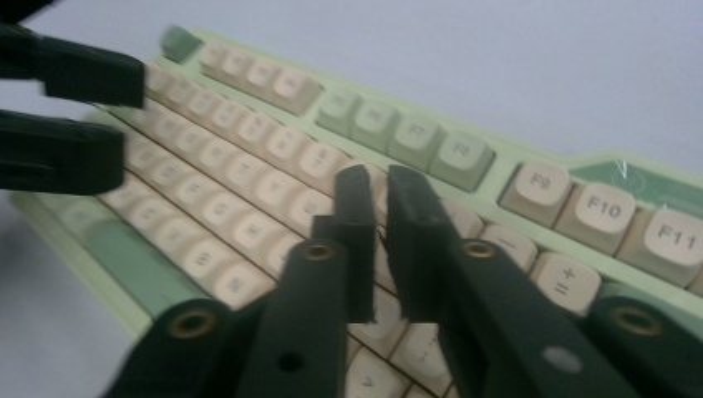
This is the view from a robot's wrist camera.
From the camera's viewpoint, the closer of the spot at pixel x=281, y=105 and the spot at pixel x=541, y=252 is the spot at pixel x=541, y=252.
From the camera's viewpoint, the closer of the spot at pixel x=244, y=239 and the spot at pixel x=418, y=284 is the spot at pixel x=418, y=284.
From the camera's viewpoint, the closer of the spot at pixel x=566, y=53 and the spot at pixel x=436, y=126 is the spot at pixel x=436, y=126.
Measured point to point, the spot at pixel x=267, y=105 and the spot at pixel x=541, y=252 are 13.3 cm apart.
